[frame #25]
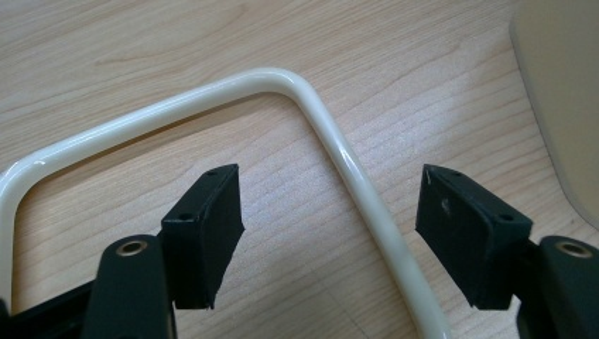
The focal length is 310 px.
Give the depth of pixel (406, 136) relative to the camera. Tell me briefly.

Roughly 14.7 cm.

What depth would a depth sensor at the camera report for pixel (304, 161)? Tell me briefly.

I'd say 14.6 cm.

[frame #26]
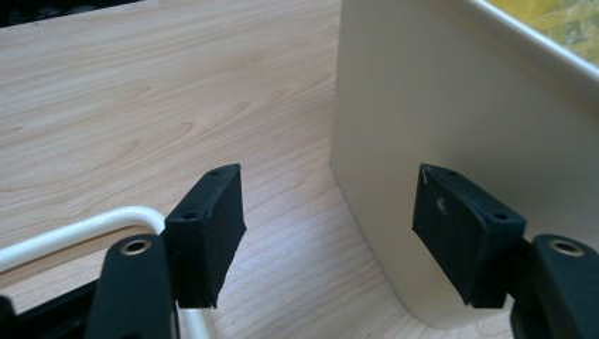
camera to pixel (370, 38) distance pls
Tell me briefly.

About 12.9 cm.

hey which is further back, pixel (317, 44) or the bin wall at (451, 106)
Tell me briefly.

Pixel (317, 44) lies farther out.

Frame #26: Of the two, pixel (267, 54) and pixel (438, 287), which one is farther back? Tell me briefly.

It would be pixel (267, 54).

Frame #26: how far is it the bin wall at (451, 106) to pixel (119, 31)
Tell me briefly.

Estimated: 36.3 cm.

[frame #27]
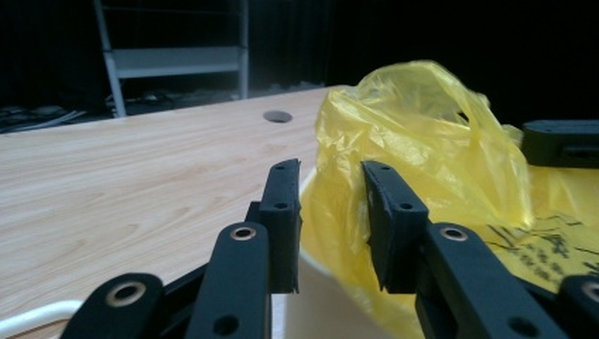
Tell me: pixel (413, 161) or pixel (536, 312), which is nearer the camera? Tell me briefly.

Looks like pixel (536, 312).

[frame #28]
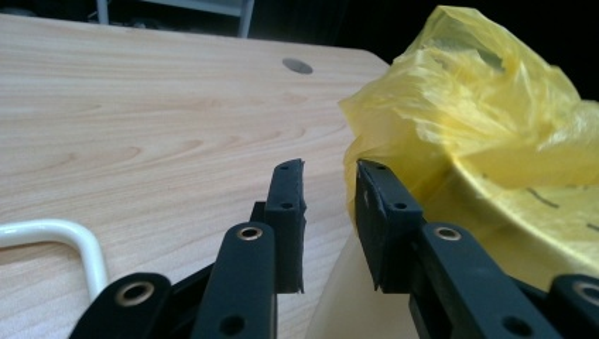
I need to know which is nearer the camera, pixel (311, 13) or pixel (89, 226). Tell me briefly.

The nearer one is pixel (89, 226).

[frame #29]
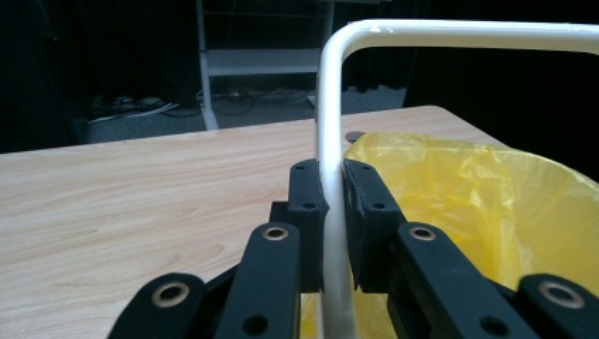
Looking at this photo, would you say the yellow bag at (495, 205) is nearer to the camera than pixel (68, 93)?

yes

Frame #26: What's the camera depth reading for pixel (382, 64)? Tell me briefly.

Looks like 12.3 cm.

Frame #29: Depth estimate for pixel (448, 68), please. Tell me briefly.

Somewhere near 132.6 cm.

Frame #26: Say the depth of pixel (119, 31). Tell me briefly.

The depth is 32.7 cm.

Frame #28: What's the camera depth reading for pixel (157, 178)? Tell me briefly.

Roughly 22.7 cm from the viewpoint.

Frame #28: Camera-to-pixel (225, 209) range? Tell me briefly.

It's about 22.6 cm away.

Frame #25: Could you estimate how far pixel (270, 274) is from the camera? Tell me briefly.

Depth: 12.6 cm.

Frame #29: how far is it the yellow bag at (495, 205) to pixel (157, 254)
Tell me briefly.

28.7 cm or so.

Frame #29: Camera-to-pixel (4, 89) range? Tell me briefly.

It's roughly 104.0 cm from the lens.

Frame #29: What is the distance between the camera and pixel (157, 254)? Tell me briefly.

Approximately 29.2 cm.

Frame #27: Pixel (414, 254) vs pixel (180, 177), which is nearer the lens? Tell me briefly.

Pixel (414, 254) is nearer.

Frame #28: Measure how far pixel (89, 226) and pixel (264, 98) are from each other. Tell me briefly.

Close to 23.4 cm.

